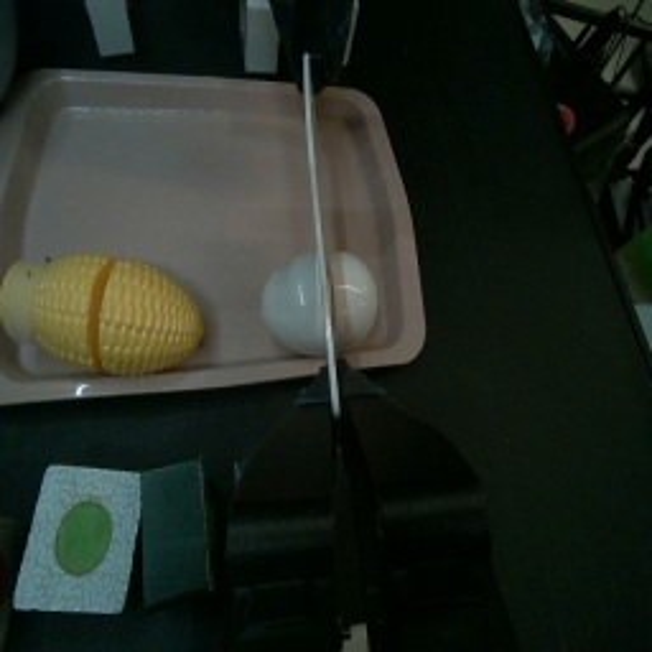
Can I get the width of the green disc?
Answer:
15 millimetres
Next: the shallow pink plastic tray or the green disc, which is closer to the camera?
Answer:
the green disc
Tell me how far into the scene the yellow plastic corn cob sits, measured from the camera.
Answer:
139 millimetres
